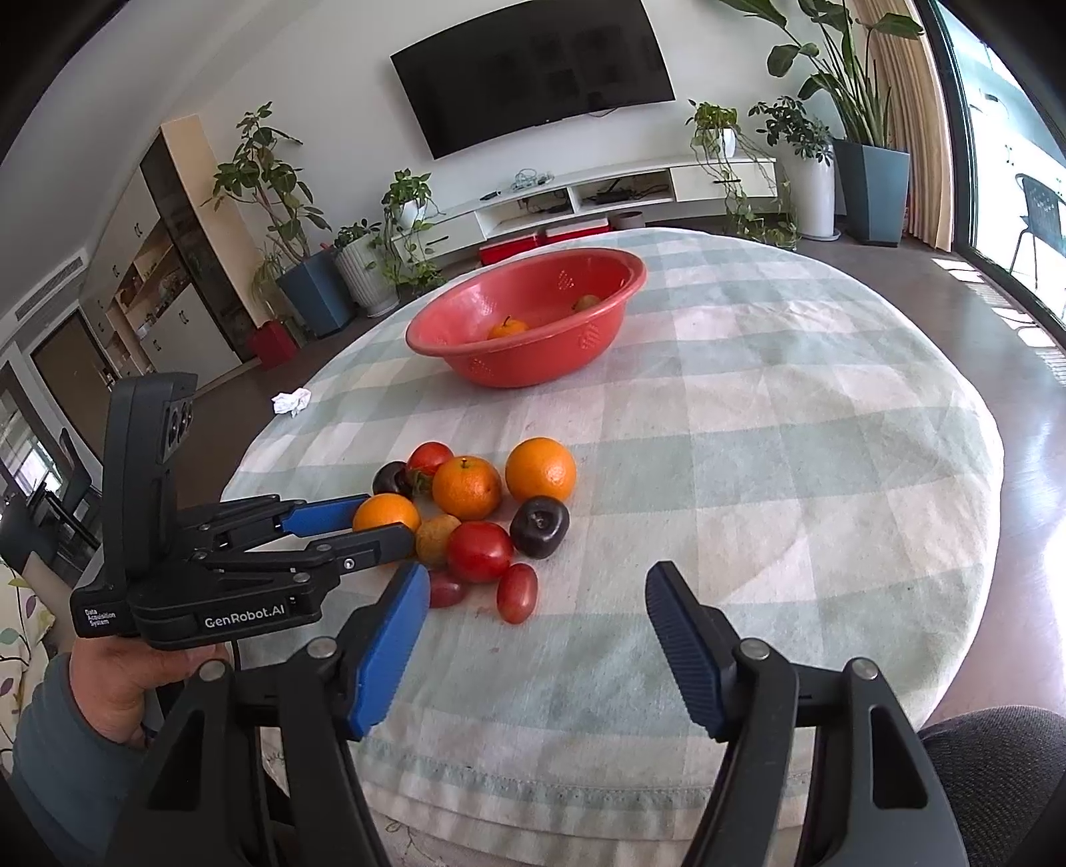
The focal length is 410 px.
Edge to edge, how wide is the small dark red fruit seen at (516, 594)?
~1.7 cm.

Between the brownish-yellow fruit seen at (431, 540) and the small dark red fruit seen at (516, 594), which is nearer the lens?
The small dark red fruit.

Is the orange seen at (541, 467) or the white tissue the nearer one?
The orange.

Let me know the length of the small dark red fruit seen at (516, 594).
~2.7 cm.

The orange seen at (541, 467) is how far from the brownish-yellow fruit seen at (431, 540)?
~6.6 cm.

